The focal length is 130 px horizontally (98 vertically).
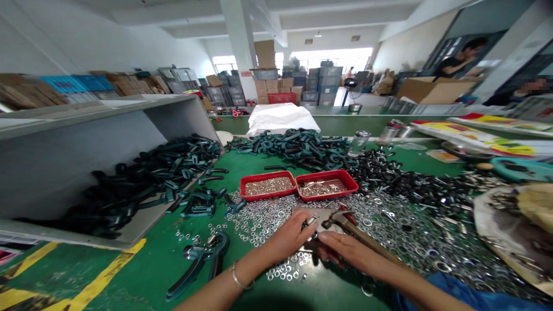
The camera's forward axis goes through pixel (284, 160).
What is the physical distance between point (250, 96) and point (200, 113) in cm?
448.9

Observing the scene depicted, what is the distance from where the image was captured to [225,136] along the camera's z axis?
1.033 meters

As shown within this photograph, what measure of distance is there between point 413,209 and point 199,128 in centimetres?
99.0

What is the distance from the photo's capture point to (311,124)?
34.75 inches

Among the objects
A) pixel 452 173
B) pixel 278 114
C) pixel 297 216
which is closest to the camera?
pixel 297 216

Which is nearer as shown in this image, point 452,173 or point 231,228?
point 231,228

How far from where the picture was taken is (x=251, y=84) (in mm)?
3698

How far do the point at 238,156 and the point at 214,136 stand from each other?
0.186 m

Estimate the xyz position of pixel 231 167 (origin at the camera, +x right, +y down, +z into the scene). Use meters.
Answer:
(-0.279, 0.047, 0.703)

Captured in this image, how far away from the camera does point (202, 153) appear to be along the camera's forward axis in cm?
66.4

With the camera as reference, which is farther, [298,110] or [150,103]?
[298,110]

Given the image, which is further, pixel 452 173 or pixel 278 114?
pixel 278 114

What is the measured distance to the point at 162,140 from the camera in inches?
24.94

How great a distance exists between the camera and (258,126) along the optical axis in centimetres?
78.9

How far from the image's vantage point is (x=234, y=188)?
563mm

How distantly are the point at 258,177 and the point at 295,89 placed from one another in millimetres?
4597

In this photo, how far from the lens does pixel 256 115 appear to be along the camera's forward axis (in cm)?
91.6

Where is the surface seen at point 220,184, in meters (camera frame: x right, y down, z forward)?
(-0.281, 0.137, 0.588)

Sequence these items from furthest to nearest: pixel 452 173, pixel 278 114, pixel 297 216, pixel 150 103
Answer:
pixel 278 114 > pixel 452 173 > pixel 150 103 > pixel 297 216

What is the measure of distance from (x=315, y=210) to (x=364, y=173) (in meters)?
0.305

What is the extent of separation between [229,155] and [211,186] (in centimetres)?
29.9

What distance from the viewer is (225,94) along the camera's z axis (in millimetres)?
4359

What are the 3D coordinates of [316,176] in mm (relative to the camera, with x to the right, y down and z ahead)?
(124, 83, 529)
